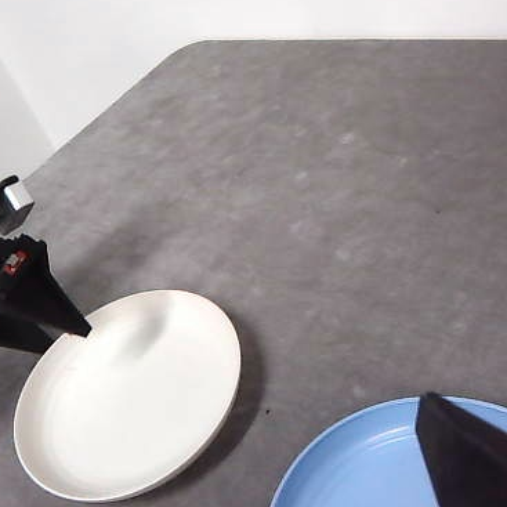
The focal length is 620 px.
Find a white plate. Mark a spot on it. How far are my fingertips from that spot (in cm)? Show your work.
Where the fingertips would meet: pixel (192, 414), depth ≈ 12.3 cm
White plate: pixel (123, 404), depth ≈ 52.1 cm
Forward = object depth - fingertip depth = 52.1 - 12.3 = 39.8 cm
Right of the fingertips ≈ -5.5 cm
Down from the fingertips ≈ 8.7 cm
Distance = sqrt(forward^2 + right^2 + down^2) = sqrt(39.8^2 + (-5.5)^2 + 8.7^2) = 41.1 cm
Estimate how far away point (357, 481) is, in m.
0.40
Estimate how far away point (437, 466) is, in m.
0.11
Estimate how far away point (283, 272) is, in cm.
56.8
